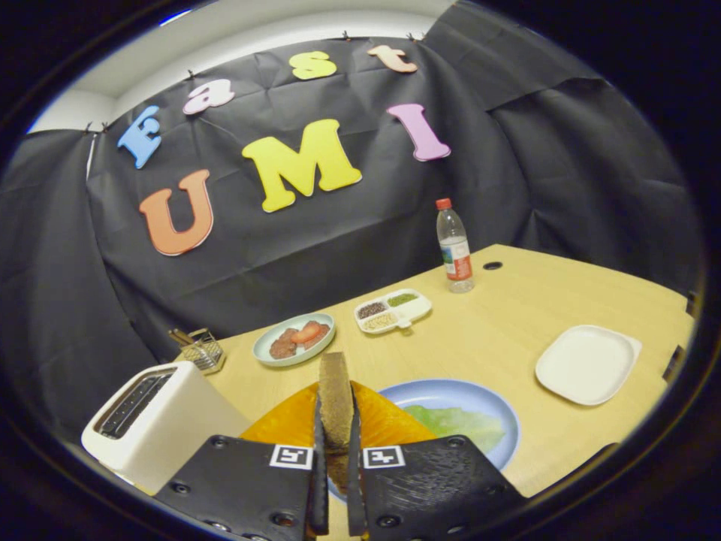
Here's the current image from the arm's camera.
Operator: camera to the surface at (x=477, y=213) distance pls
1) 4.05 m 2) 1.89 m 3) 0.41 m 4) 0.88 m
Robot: 4) 0.88 m
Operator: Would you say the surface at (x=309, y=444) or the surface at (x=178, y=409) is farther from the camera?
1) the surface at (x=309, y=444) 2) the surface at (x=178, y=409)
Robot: 2) the surface at (x=178, y=409)
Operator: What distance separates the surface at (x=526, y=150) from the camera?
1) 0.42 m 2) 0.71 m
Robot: 2) 0.71 m
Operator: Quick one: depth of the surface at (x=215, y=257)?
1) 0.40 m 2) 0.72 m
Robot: 2) 0.72 m
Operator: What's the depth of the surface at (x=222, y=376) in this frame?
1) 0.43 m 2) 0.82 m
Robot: 1) 0.43 m
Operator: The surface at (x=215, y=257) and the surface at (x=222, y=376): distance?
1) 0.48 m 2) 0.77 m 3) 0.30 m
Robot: 1) 0.48 m
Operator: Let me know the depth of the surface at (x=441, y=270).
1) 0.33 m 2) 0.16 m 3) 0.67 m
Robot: 3) 0.67 m
